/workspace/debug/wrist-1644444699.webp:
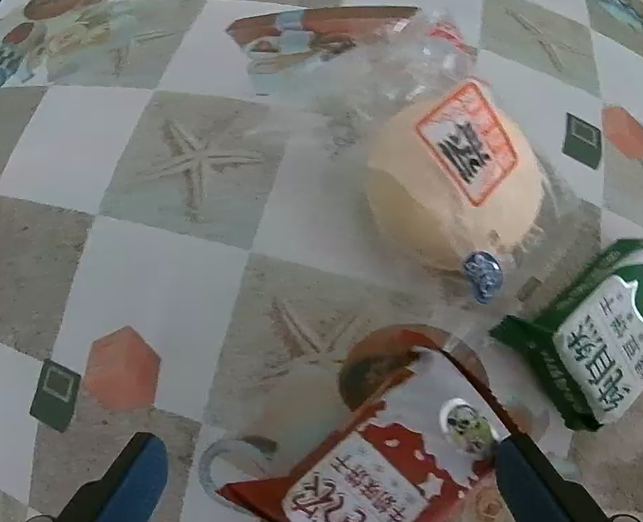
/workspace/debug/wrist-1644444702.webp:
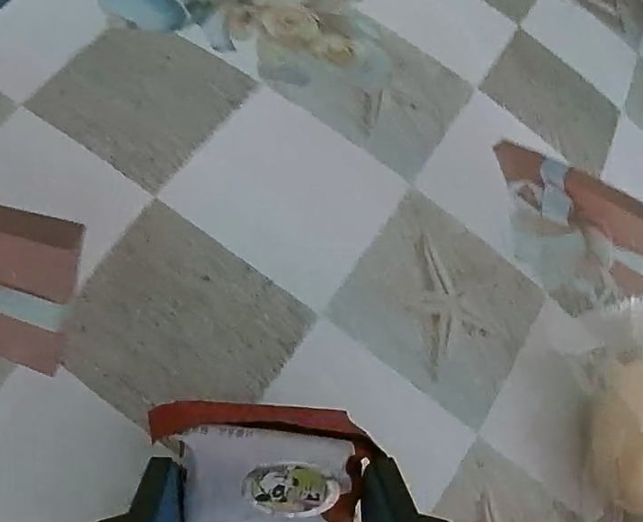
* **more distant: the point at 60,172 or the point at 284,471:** the point at 60,172
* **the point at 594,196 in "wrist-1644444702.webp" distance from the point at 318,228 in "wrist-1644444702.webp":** 12.8 centimetres
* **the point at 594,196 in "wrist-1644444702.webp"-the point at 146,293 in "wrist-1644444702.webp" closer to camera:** the point at 146,293 in "wrist-1644444702.webp"
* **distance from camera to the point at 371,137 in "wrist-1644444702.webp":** 20.3 centimetres
